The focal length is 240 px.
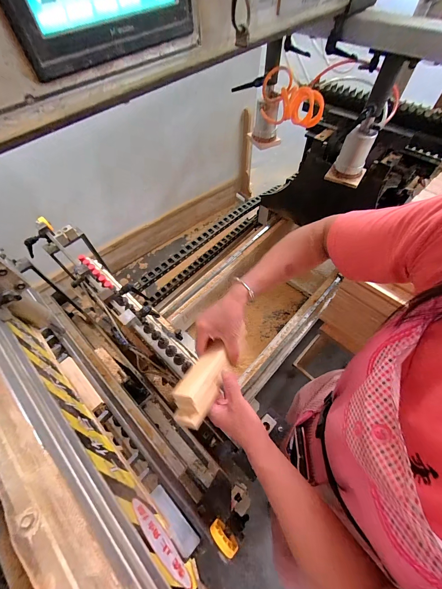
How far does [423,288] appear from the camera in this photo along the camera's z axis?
0.24m

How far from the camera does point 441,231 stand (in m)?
0.23

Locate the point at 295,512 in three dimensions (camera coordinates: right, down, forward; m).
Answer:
(0.097, 0.284, 0.317)

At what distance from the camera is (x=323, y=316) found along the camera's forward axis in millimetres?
795

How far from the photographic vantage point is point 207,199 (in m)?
1.92

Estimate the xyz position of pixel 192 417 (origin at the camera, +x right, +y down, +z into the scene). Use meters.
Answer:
(-0.040, 0.176, 0.348)

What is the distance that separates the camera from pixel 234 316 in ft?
1.31

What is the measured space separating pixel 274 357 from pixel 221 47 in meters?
1.09

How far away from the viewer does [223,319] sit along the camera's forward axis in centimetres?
40.5

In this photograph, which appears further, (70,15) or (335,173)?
(335,173)

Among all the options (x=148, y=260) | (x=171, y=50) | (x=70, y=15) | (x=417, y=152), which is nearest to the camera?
(x=70, y=15)

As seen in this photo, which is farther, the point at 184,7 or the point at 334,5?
the point at 334,5

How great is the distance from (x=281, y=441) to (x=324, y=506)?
159 millimetres

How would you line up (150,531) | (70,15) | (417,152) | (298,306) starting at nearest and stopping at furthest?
1. (70,15)
2. (150,531)
3. (417,152)
4. (298,306)

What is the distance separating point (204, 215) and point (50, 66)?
5.990 ft

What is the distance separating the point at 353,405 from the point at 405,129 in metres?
1.32

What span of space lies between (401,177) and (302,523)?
1393 mm

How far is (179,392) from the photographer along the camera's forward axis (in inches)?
14.04

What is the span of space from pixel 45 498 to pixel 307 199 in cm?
173.4

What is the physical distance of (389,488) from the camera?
18.2cm

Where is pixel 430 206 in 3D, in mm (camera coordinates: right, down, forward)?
(214, -90, 250)

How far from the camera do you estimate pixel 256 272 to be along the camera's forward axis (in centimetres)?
42.3

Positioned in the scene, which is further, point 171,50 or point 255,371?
point 255,371
